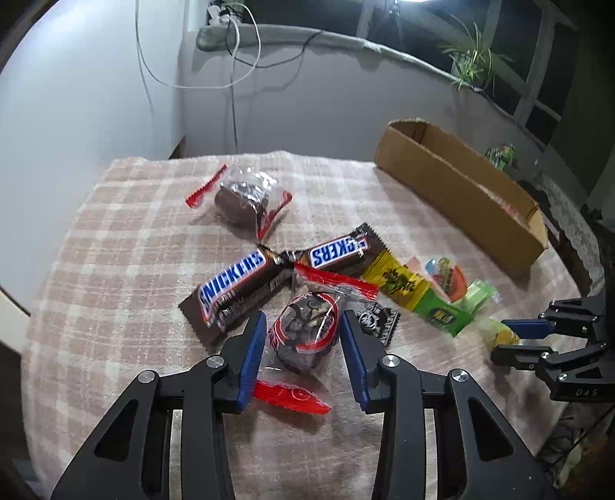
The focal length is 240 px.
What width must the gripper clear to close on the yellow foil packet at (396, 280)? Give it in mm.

24 millimeters

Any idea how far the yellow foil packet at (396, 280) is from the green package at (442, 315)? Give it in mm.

46 millimeters

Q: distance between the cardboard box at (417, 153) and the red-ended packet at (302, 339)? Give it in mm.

245 millimeters

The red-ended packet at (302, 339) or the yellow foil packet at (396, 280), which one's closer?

The red-ended packet

